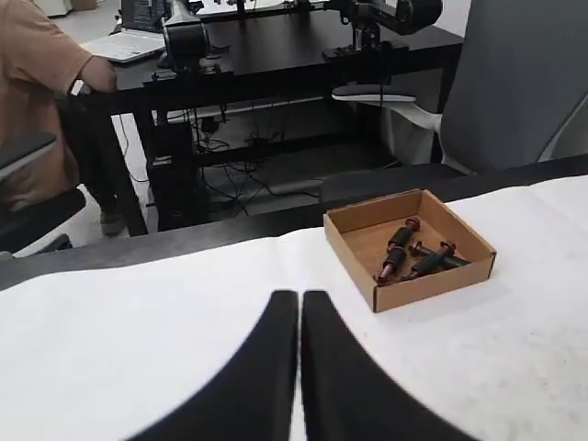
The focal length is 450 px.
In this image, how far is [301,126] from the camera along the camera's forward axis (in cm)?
260.2

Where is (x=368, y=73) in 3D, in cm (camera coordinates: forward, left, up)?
(139.8, -22.7, 39.3)

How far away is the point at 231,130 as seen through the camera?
107.23 inches

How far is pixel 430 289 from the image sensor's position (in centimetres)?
51.1

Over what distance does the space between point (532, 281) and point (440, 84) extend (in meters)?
1.101

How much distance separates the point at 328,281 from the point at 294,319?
1.520ft

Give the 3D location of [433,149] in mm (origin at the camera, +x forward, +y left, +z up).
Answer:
(1631, -496, 185)

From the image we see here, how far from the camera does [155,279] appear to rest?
0.581 meters

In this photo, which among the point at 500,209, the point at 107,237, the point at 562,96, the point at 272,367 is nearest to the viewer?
the point at 272,367

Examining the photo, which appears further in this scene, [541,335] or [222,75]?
[222,75]

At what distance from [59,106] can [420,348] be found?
1.309 meters

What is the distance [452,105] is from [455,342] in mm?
964

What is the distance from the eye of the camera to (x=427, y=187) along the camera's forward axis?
2.372ft

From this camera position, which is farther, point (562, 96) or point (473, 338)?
point (562, 96)

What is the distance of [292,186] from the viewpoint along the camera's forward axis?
2.169 m

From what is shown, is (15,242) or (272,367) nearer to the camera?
(272,367)

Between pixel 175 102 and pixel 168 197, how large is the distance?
0.497 meters

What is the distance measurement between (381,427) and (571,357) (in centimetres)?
47.2

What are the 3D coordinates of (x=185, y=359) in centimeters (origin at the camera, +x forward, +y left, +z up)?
(47.2, 11.3, -16.4)

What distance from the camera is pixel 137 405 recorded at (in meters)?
0.431

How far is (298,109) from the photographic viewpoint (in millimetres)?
2833

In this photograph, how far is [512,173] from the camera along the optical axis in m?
0.743

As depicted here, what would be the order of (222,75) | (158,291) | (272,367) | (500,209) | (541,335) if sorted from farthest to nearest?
(222,75) → (500,209) → (158,291) → (541,335) → (272,367)
